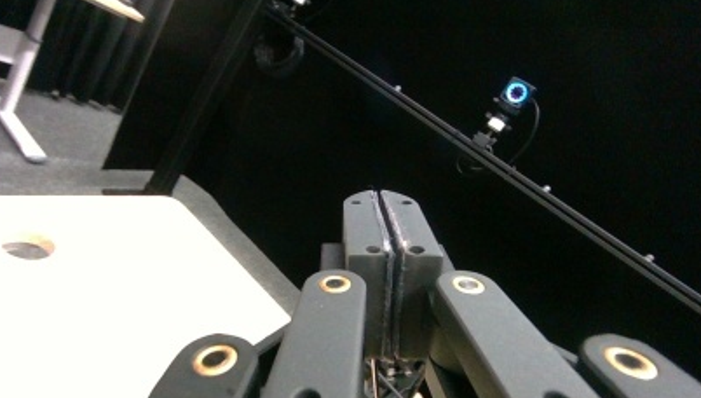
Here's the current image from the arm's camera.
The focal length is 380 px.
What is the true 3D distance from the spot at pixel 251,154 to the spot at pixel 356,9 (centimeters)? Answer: Looks like 73.0 centimeters.
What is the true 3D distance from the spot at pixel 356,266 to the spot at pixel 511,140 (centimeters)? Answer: Looks like 122.5 centimeters.
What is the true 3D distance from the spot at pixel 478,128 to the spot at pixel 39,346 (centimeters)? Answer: Looks like 118.0 centimeters.
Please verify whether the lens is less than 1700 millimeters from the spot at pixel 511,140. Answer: yes
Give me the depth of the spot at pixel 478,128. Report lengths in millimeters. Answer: Estimated at 1217 millimeters.
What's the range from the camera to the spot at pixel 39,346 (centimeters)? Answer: Estimated at 31.7 centimeters.
